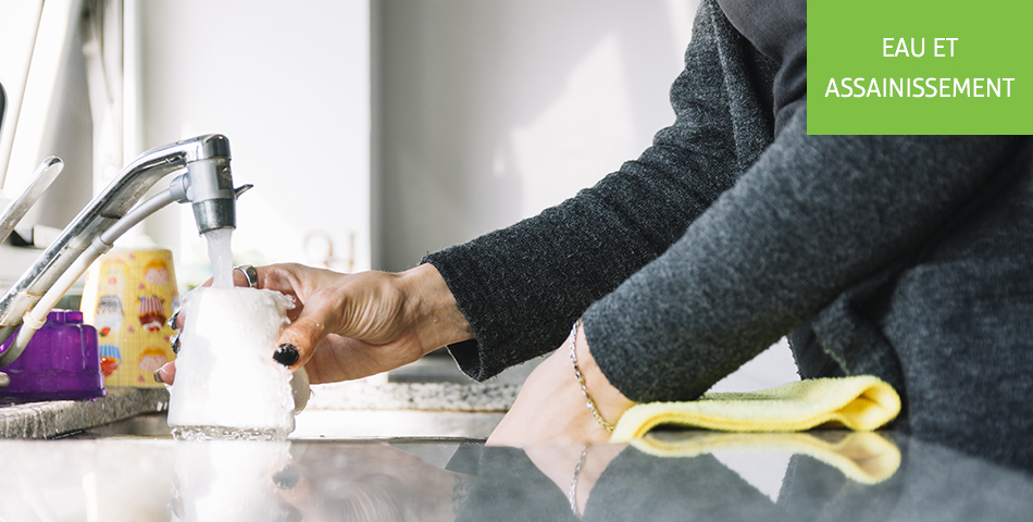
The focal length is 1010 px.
> What is the real-world size of the silver chain bracelet near column 583, row 378 at its longest?
A: 4.3 cm
B: 6.4 cm
C: 2.9 cm
B: 6.4 cm
